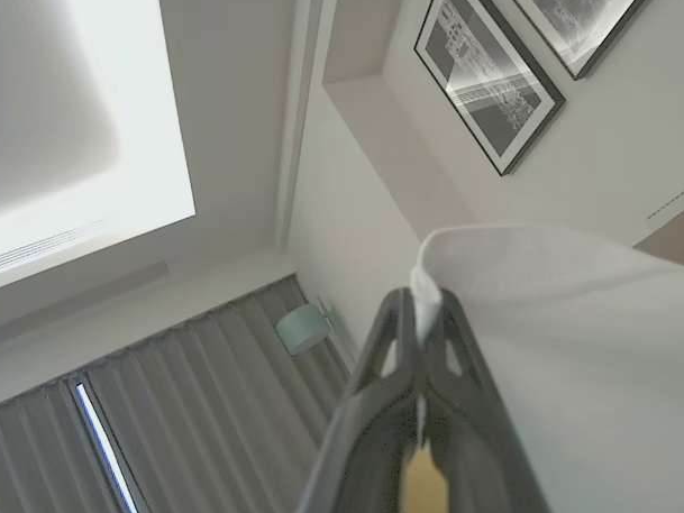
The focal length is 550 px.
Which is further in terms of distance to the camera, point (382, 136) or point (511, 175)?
point (382, 136)

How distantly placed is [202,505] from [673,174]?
3.03 metres

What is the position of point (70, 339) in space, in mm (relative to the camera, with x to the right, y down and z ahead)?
(-1596, 494, 3475)

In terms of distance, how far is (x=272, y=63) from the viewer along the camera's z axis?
7.755 ft

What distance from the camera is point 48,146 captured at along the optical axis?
236.6 cm

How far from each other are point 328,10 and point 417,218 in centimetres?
79.8

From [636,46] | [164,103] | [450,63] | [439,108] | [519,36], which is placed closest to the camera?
[636,46]

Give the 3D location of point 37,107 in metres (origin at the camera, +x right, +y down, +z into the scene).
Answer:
(-1.113, -0.552, 2.172)

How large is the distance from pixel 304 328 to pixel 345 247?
65.7 cm

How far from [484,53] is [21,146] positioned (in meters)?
1.81

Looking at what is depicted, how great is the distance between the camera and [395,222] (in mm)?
2139

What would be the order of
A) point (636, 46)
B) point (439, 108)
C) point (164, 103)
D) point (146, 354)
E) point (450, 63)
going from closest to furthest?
point (636, 46), point (450, 63), point (439, 108), point (164, 103), point (146, 354)

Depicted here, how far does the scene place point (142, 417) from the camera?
3401 millimetres

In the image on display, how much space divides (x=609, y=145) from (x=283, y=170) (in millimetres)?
1919

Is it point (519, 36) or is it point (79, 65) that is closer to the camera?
point (519, 36)

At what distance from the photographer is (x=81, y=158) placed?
249.3cm

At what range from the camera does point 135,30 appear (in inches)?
80.13

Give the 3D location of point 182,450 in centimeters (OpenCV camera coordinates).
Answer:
(-92.3, 114.1, 335.5)

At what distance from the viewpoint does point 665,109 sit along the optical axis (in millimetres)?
1227

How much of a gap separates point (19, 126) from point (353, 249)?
4.645 feet

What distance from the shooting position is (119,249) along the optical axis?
10.096ft

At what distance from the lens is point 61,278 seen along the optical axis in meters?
3.04

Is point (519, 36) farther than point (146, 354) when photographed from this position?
No
